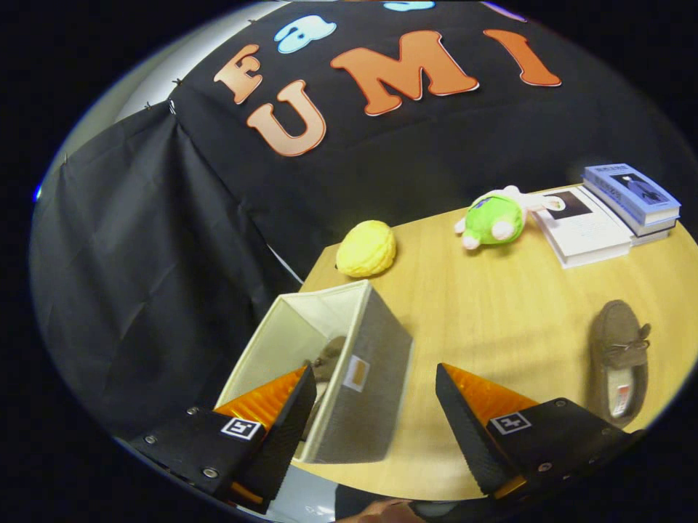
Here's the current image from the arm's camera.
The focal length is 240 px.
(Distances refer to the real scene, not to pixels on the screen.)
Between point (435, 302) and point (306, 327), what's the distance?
9.5 inches

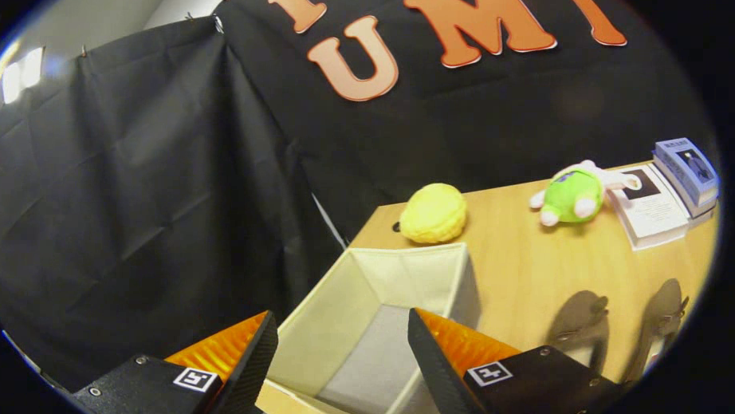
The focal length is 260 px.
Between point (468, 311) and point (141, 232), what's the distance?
33.1 inches

